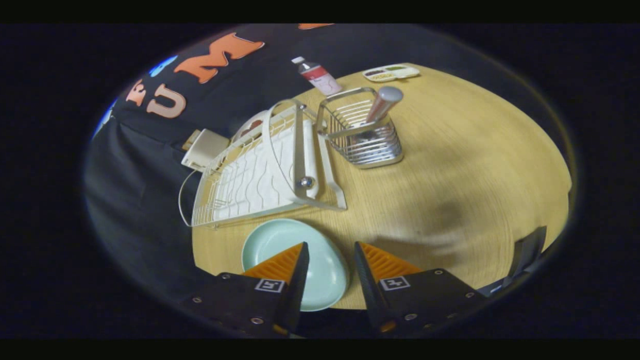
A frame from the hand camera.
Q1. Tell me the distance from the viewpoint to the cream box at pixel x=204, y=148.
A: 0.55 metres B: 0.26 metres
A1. A

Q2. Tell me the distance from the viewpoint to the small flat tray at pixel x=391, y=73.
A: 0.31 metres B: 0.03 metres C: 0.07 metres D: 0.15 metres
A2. A

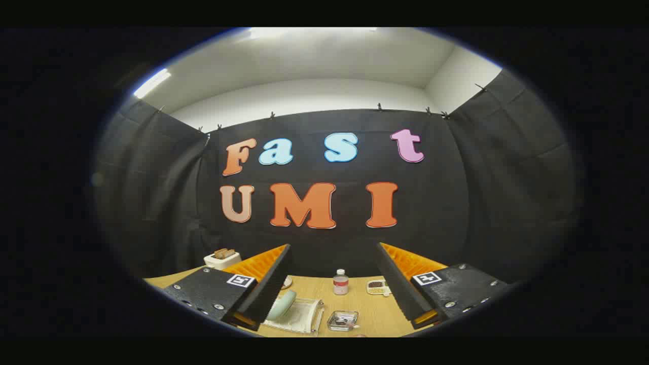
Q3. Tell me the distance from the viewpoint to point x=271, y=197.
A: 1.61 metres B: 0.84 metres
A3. B

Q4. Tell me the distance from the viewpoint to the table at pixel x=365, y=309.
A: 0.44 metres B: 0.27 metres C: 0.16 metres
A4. A

